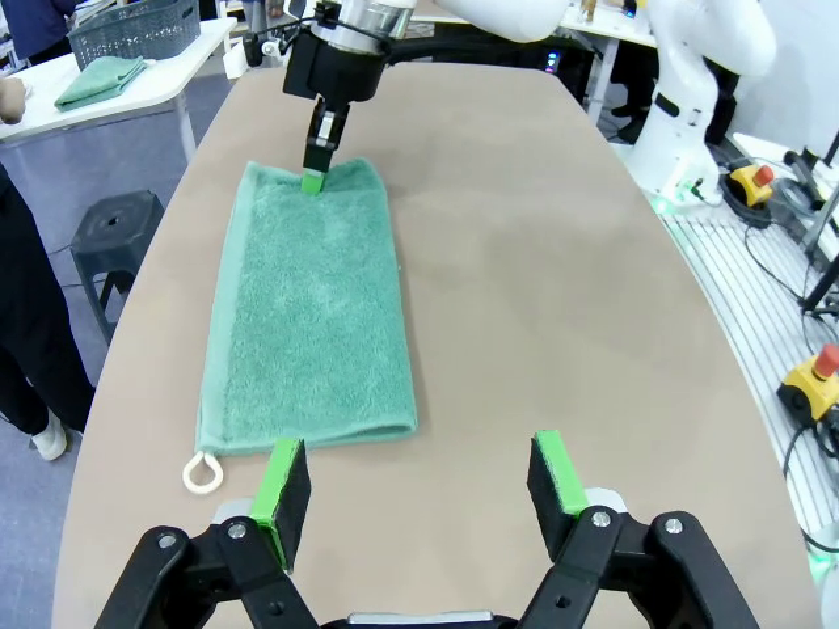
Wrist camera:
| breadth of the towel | 6.7 inches. |
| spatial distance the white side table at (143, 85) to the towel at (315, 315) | 30.5 inches. |
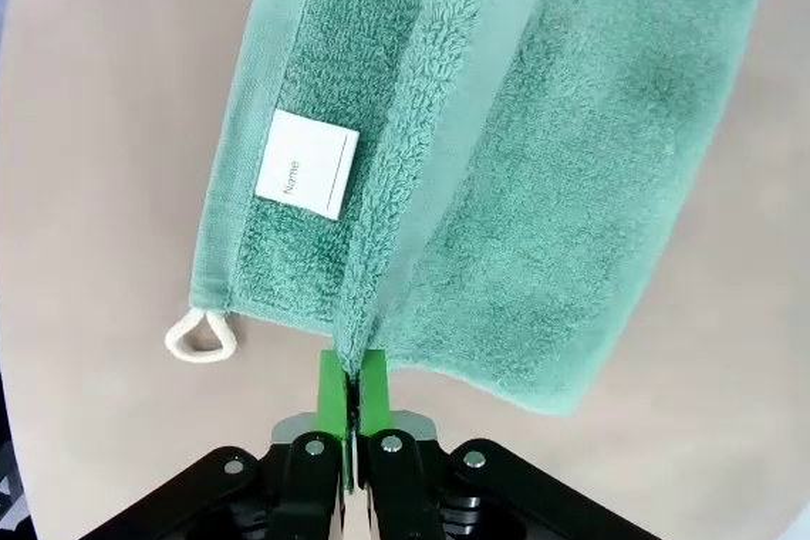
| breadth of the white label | 1.2 inches. |
